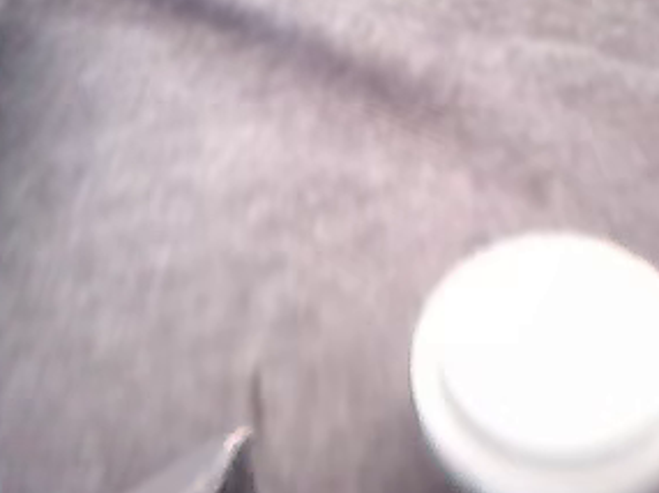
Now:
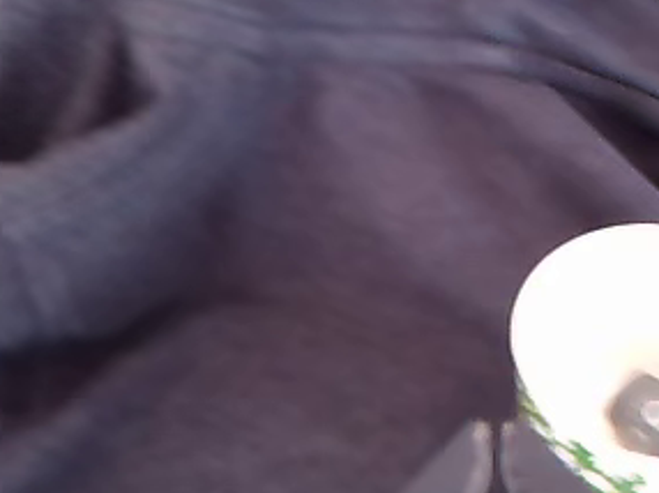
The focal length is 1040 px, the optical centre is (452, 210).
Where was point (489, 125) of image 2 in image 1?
out of view
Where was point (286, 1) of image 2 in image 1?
out of view
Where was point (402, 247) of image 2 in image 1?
out of view
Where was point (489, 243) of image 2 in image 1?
out of view
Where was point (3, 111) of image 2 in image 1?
out of view
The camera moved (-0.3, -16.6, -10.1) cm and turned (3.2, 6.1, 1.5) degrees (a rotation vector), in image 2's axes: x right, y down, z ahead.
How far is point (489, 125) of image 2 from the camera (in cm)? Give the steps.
Same point in image 1: out of view, so can't triangulate
Depth ≈ 40.4 cm
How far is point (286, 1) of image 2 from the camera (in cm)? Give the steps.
Same point in image 1: out of view, so can't triangulate
Depth ≈ 37.7 cm
